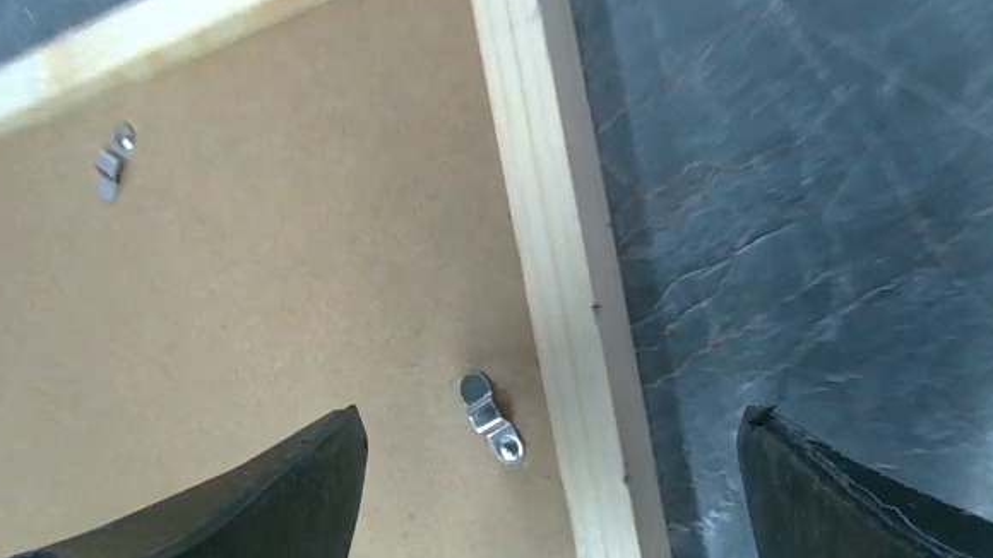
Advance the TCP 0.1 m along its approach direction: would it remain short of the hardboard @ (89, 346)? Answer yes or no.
no
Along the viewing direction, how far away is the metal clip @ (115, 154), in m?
0.208
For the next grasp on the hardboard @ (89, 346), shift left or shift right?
left
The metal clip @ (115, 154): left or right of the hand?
left
